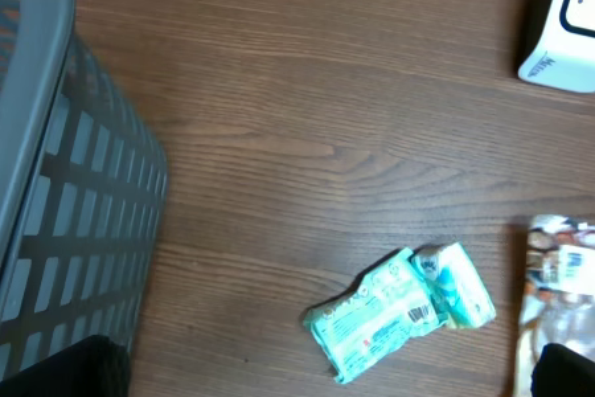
- In the robot's wrist image, does the tool tip move up or down to aim at the white barcode scanner located at column 594, row 8? Answer in a sentence.
- To point straight at the white barcode scanner located at column 594, row 8, the robot's hand shifts in its camera picture up.
- Euclidean distance, fingertips → the grey basket located at column 36, row 160? A rough figure will do. Answer in a sentence.
- The grey basket located at column 36, row 160 is located 133 millimetres from the end effector's fingertips.
- Range to the white barcode scanner located at column 594, row 8? A rough figure will do. Answer in a sentence.
- The white barcode scanner located at column 594, row 8 lies at roughly 375 millimetres from the camera.
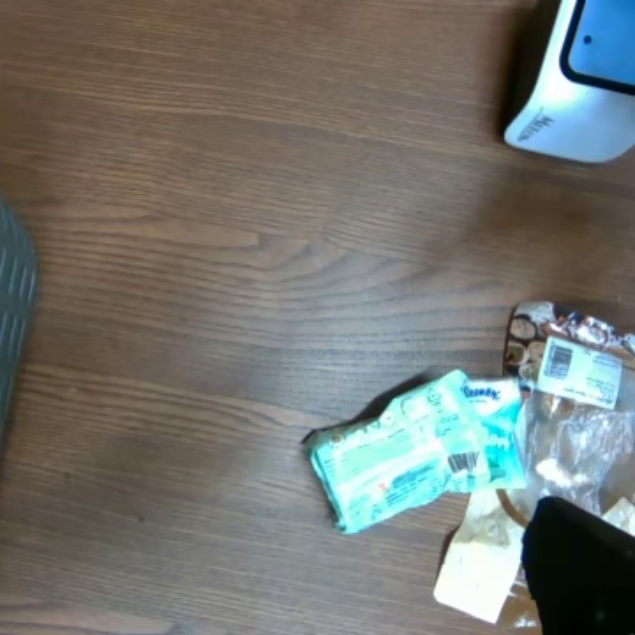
- In the robot's wrist image, does the tool tip move up or down to aim at the white barcode scanner located at column 602, row 52? Answer in a sentence.
- To point straight at the white barcode scanner located at column 602, row 52, the robot's hand shifts in its camera picture up.
- Range to the white barcode scanner located at column 602, row 52? A rough figure will do. Answer in a sentence.
- The white barcode scanner located at column 602, row 52 lies at roughly 374 millimetres from the camera.
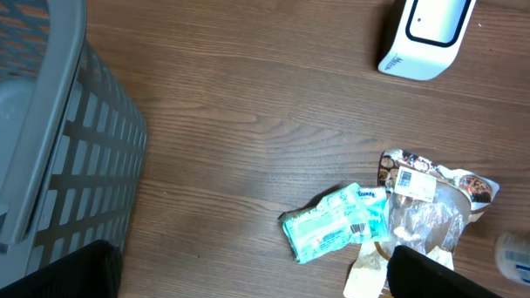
- In the robot's wrist image, does the tool tip move up or down to aim at the white barcode scanner located at column 426, row 25? Answer in a sentence.
- To point straight at the white barcode scanner located at column 426, row 25, the robot's hand shifts in its camera picture up.
- Range to the small bottle located at column 513, row 243? A rough figure will do. Answer in a sentence.
- The small bottle located at column 513, row 243 lies at roughly 369 millimetres from the camera.
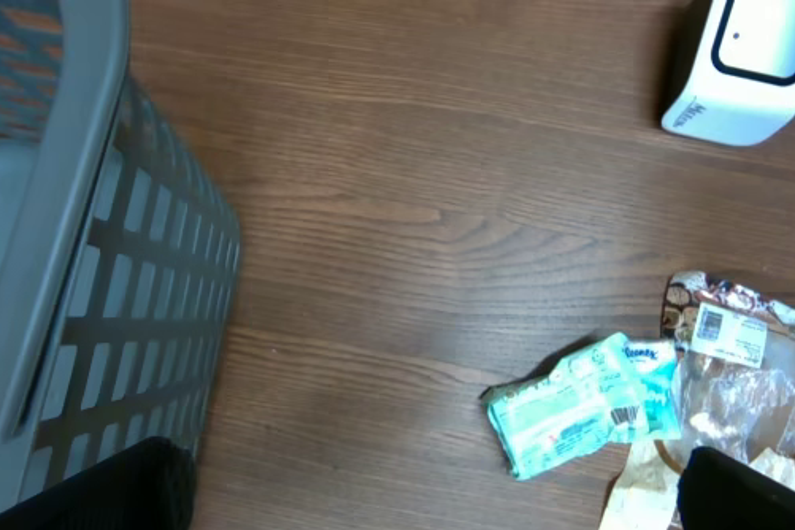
- In the robot's wrist image, does the tool tip move up or down to aim at the white barcode scanner located at column 752, row 40? Answer in a sentence.
- To point straight at the white barcode scanner located at column 752, row 40, the robot's hand shifts in its camera picture up.
- Range to the white barcode scanner located at column 752, row 40? A rough figure will do. Answer in a sentence.
- The white barcode scanner located at column 752, row 40 lies at roughly 375 millimetres from the camera.
